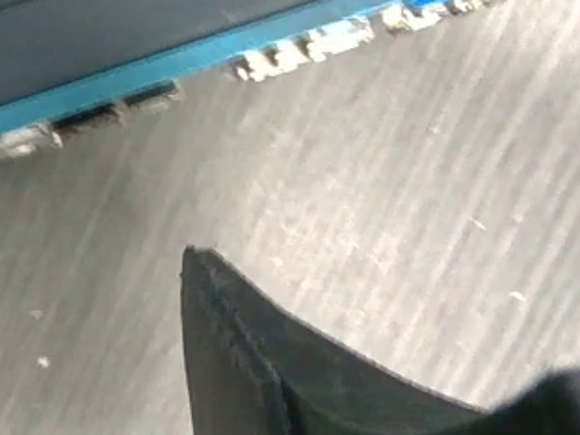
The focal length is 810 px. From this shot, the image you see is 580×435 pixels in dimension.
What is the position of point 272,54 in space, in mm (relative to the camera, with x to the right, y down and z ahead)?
(-4, -30, 151)

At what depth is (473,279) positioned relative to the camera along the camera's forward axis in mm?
201

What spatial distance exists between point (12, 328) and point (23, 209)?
0.028 m

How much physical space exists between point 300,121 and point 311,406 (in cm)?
11.7

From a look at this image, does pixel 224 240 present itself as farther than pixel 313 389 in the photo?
Yes

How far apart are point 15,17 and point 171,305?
3.18 inches

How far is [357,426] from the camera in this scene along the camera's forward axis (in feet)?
0.220

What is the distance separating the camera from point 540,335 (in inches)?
8.13

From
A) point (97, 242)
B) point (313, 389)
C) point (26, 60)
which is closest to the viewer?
point (313, 389)

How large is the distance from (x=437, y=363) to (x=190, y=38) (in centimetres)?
10.4

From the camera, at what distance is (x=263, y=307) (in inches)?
4.45

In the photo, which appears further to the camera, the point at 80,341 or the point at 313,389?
the point at 80,341

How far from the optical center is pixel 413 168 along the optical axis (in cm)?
19.4

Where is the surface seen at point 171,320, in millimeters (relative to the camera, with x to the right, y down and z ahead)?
(-28, 24, 187)

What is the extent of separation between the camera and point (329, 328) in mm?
196

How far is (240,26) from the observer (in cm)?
14.0

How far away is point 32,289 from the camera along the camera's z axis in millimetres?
179

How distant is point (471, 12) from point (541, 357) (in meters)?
0.082

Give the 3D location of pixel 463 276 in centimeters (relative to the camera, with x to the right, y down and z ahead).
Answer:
(3.8, 1.3, 20.1)

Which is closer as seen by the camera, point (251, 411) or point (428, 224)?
point (251, 411)

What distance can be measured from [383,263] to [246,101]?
4.9 cm

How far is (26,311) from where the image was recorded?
0.589 ft

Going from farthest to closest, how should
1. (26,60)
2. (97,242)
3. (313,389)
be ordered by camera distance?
1. (97,242)
2. (26,60)
3. (313,389)
